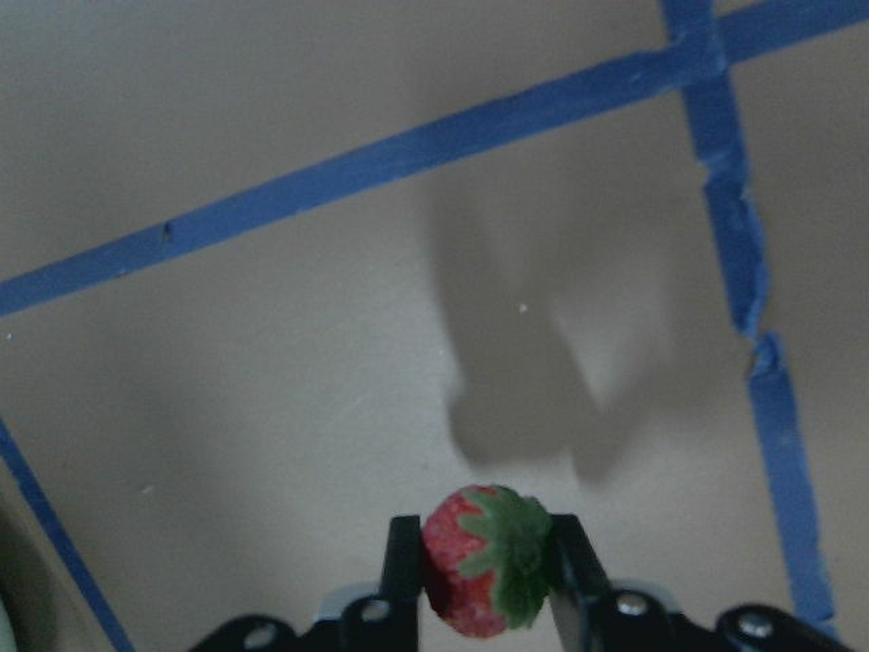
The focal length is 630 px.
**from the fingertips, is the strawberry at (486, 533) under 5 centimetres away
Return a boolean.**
True

